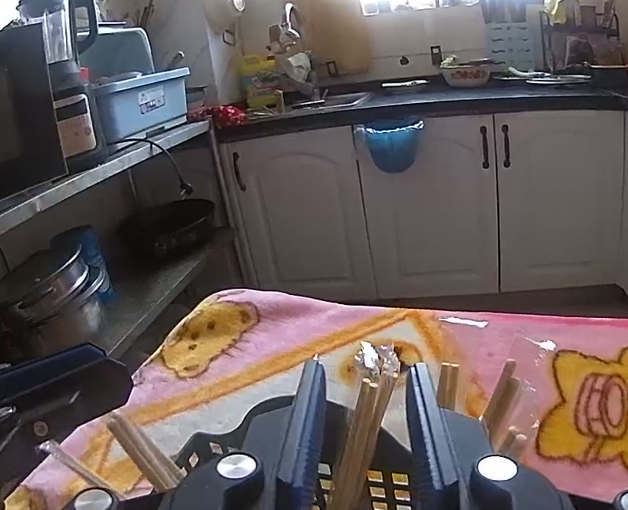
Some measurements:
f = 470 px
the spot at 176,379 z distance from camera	55.0 centimeters
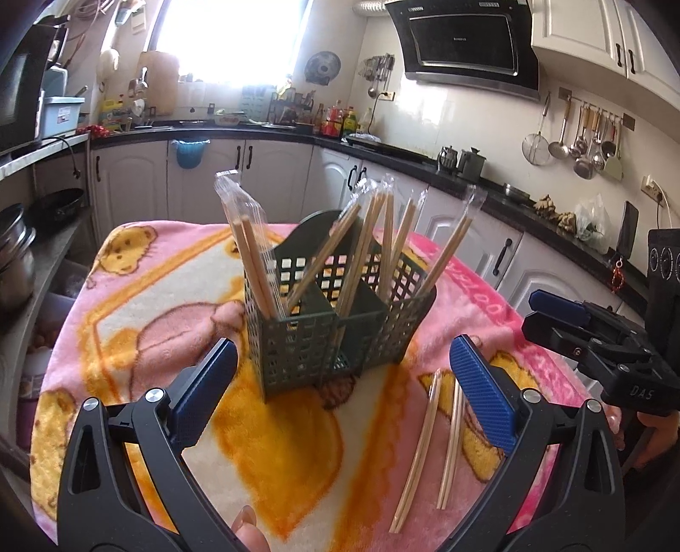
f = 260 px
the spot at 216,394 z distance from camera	8.4 centimeters
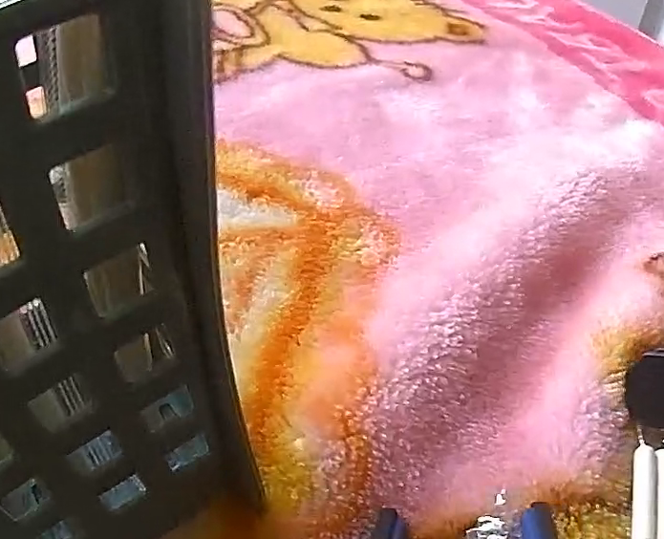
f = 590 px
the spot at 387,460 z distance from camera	12.4 centimeters
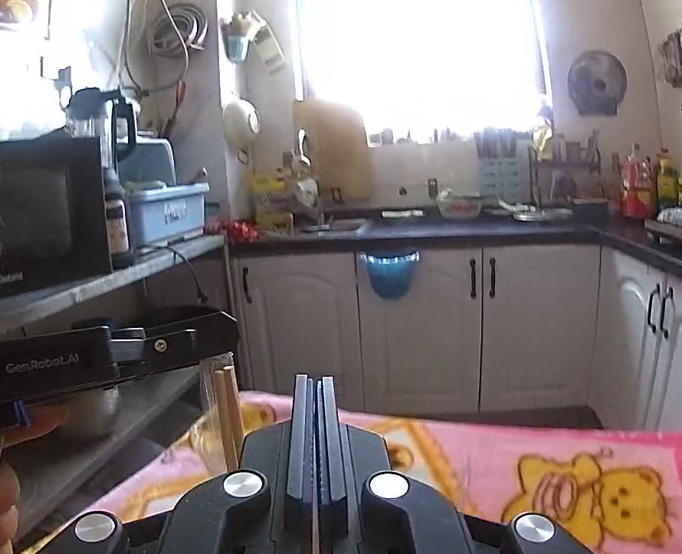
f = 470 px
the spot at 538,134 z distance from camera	180.1 centimeters
